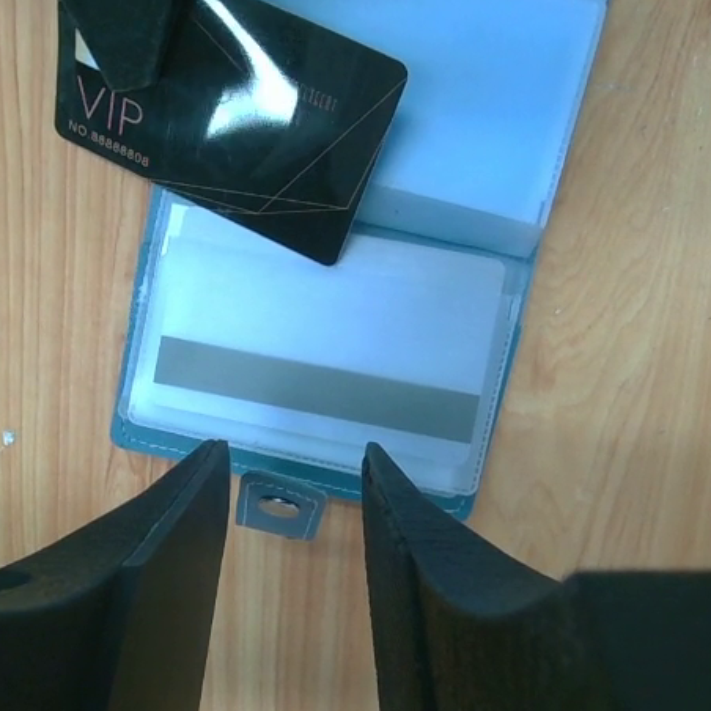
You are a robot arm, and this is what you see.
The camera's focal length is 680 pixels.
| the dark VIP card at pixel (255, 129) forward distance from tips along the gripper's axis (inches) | 2.5 |
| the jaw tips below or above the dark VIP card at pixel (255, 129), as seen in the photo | below |
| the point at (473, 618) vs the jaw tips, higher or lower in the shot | lower |
